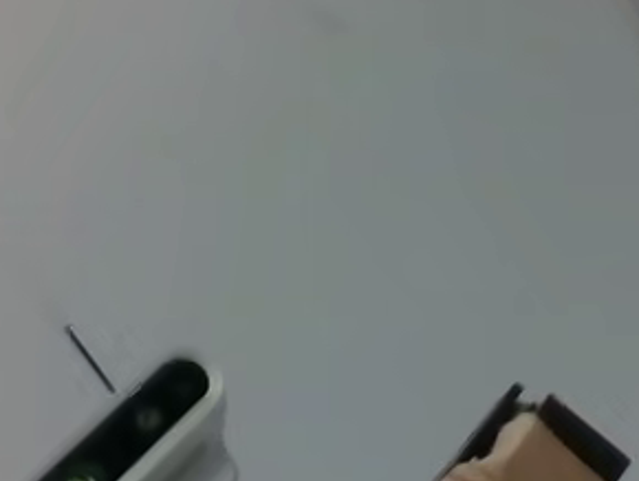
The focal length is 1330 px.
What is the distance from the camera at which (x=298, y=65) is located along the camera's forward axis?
82.2 centimetres

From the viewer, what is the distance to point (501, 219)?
838mm

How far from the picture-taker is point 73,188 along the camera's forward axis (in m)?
0.805

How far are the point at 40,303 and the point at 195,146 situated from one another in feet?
0.423

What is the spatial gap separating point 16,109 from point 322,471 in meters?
0.281

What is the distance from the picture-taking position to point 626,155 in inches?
33.38

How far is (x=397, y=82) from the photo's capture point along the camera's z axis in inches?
32.67

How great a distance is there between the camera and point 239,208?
2.680 feet

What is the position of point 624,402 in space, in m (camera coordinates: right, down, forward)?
(0.197, 0.105, 0.847)

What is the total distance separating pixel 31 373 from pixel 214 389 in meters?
0.453

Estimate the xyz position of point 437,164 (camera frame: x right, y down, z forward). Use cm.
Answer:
(7.4, -4.8, 83.3)

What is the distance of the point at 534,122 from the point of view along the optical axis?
84.0 centimetres

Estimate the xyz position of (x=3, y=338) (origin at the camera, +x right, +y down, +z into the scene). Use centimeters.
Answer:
(-18.3, 5.8, 79.9)

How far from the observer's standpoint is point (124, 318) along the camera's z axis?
0.808m

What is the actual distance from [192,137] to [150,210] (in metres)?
0.050

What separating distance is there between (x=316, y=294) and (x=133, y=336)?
11.2cm

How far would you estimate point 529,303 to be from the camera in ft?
2.758

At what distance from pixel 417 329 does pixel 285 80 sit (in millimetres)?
174
